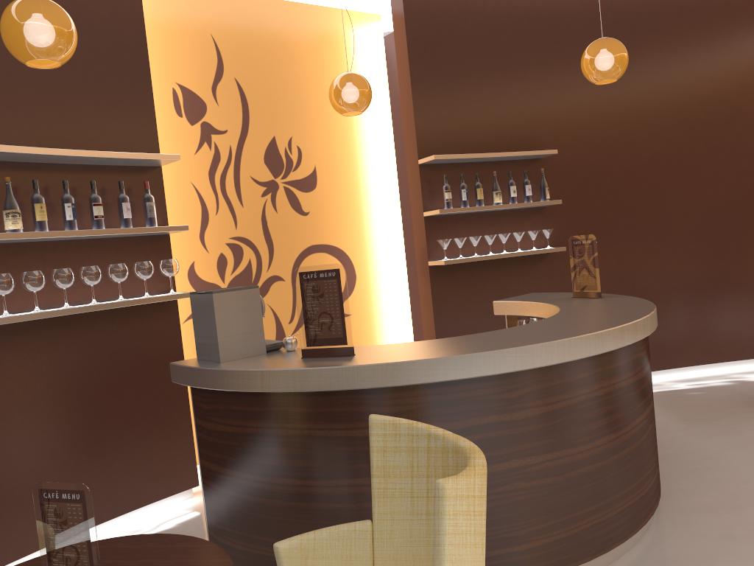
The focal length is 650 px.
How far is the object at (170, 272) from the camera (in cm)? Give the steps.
Endpoints: (169, 258), (169, 293)
Physical size ≈ 22.0 cm
Size in the image = 293 - 258 = 35 px
Distance from the camera = focal length · physical size / size in the image = 650 · 22.0 / 35 = 408.6 cm
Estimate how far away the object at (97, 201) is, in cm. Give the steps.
Endpoints: (92, 180), (99, 229)
Physical size ≈ 28.9 cm
Size in the image = √((99 - 92)² + (229 - 180)²) = 49 px
Distance from the camera = focal length · physical size / size in the image = 650 · 28.9 / 49 = 383.4 cm
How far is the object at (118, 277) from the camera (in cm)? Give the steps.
Endpoints: (117, 263), (121, 300)
Physical size ≈ 22.1 cm
Size in the image = √((121 - 117)² + (300 - 263)²) = 37 px
Distance from the camera = focal length · physical size / size in the image = 650 · 22.1 / 37 = 388.2 cm
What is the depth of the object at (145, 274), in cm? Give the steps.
Endpoints: (145, 260), (145, 297)
Physical size ≈ 22.6 cm
Size in the image = 297 - 260 = 37 px
Distance from the camera = focal length · physical size / size in the image = 650 · 22.6 / 37 = 397.0 cm
